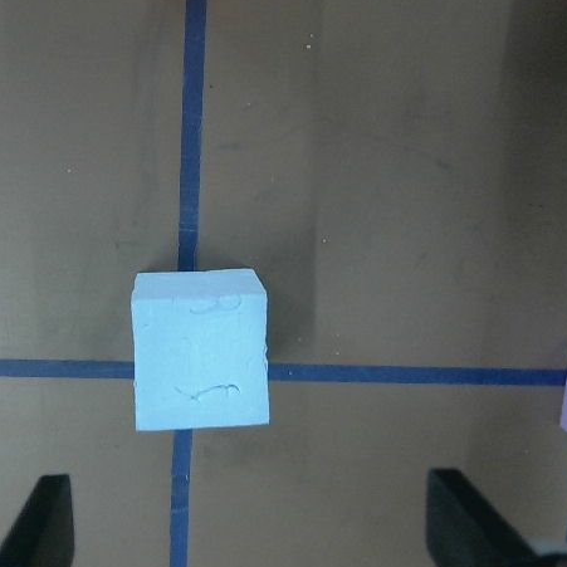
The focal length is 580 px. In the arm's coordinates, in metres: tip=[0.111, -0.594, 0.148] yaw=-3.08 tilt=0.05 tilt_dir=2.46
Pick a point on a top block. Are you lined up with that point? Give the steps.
Top block: at (198, 321)
Spot straight below the gripper: (221, 373)
Gap right in the picture ≈ -0.011 m
Gap up in the picture ≈ 0.024 m
Picture right, in the arm's axes = (cos(yaw), sin(yaw)) = (cos(-3.08), sin(-3.08)) = (-0.998, -0.062)
Picture up, in the arm's axes = (-sin(yaw), cos(yaw)) = (0.062, -0.998)
Move = gap right × picture right + gap up × picture up = -0.011 × (-0.998, -0.062) + 0.024 × (0.062, -0.998) = (0.012, -0.023) m
New position = tip + move = (0.111, -0.594) + (0.012, -0.023) = (0.123, -0.617) m
Length of the move = √(0.012² + (-0.023)²) = 0.026 m
Lined up (within 0.02 m)? 0.026 ≥ 0.02, so no
